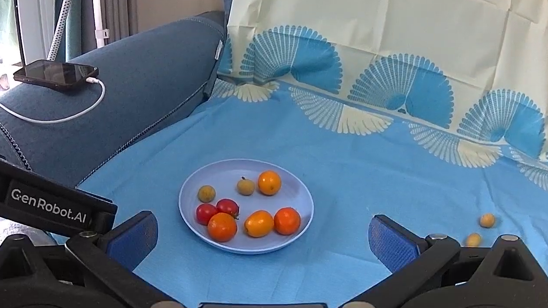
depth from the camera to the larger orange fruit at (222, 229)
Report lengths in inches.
15.8in

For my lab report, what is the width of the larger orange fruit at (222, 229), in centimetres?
3.8cm

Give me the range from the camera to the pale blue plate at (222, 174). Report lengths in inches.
20.6in

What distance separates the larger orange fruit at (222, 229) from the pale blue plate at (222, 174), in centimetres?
13.6cm

